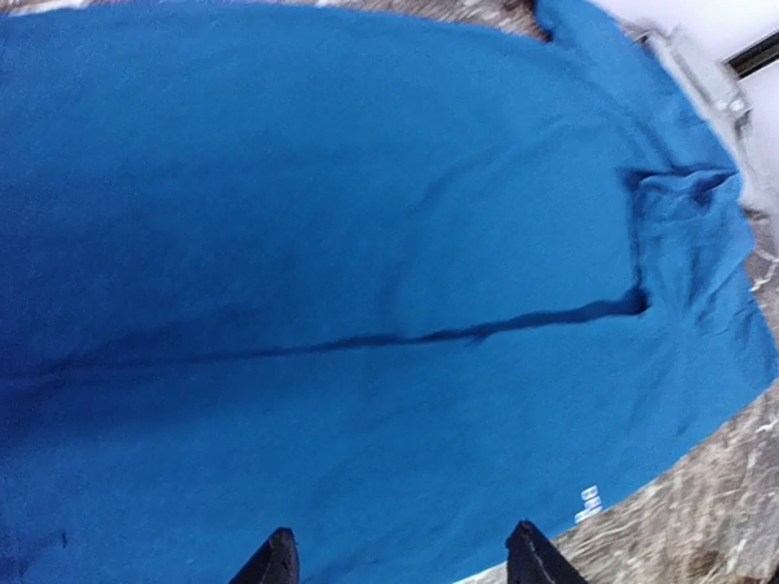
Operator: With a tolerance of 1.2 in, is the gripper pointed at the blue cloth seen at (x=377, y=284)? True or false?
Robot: True
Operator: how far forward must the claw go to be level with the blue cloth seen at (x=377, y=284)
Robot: About 0.134 m
